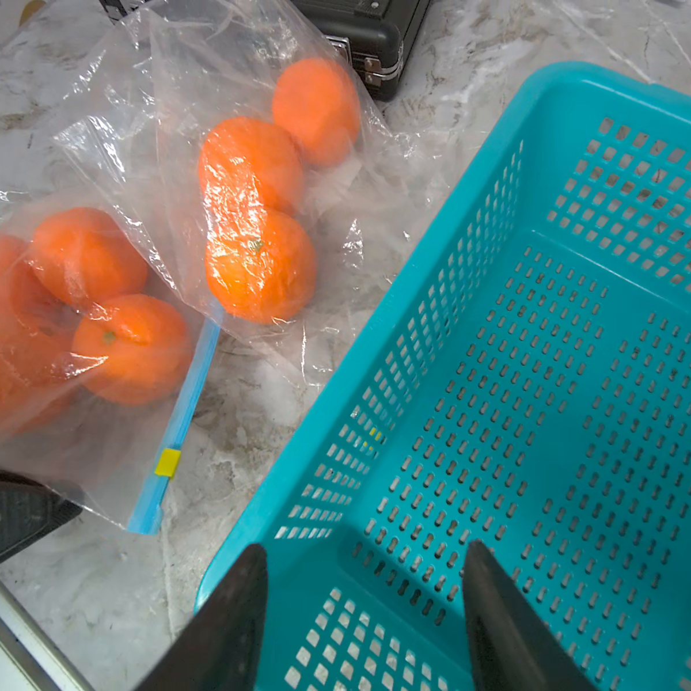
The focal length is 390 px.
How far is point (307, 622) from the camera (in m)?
0.197
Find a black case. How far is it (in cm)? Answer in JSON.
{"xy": [371, 30], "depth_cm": 31.2}
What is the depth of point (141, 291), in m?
0.284
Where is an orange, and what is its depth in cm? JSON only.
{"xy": [318, 111], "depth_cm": 28.7}
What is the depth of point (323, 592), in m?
0.222
